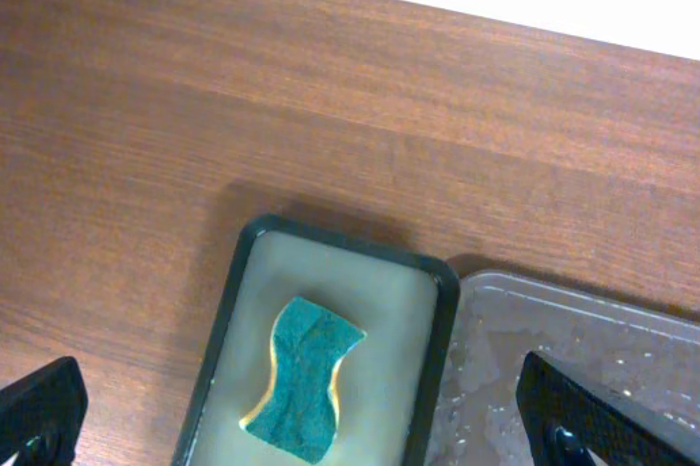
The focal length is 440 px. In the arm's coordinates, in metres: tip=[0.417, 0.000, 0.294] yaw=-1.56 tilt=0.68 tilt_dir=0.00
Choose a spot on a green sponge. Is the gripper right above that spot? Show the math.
Green sponge: at (293, 419)
Spot straight below the gripper: (300, 339)
Error right in the picture ≈ -0.005 m
Error up in the picture ≈ -0.062 m
Picture right, in the arm's axes = (cos(yaw), sin(yaw)) = (cos(-1.56), sin(-1.56)) = (0.011, -1.000)
Picture up, in the arm's axes = (-sin(yaw), cos(yaw)) = (1.000, 0.011)
Move = error right * picture right + error up * picture up = -0.005 * (0.011, -1.000) + (-0.062) * (1.000, 0.011) = (-0.062, 0.004) m
Target = tip + move = (0.417, 0.000) + (-0.062, 0.004) = (0.355, 0.004) m
Length of the move = sqrt((-0.062)^2 + 0.004^2) = 0.062 m
Lined up (within 0.02 m)? 0.062 >= 0.02, so no
